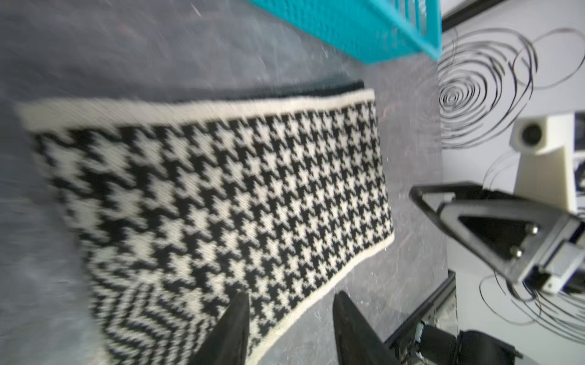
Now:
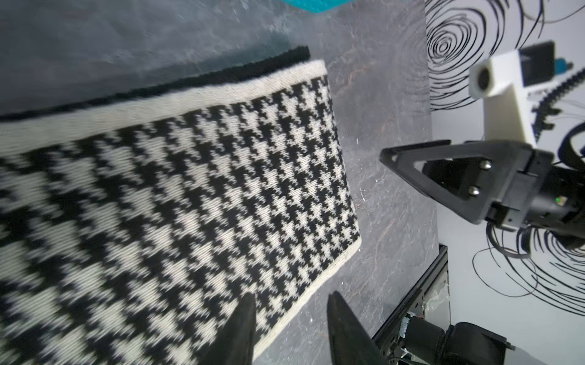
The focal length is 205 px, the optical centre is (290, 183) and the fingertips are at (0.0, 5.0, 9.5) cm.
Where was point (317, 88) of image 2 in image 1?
[370, 108]
